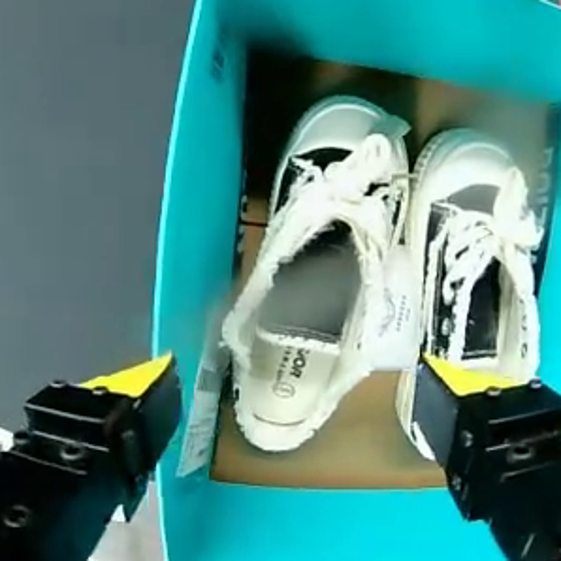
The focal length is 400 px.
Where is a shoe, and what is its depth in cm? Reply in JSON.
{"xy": [309, 305], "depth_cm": 23.5}
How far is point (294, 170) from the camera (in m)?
0.25
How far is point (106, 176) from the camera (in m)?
0.31
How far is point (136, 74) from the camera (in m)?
0.30
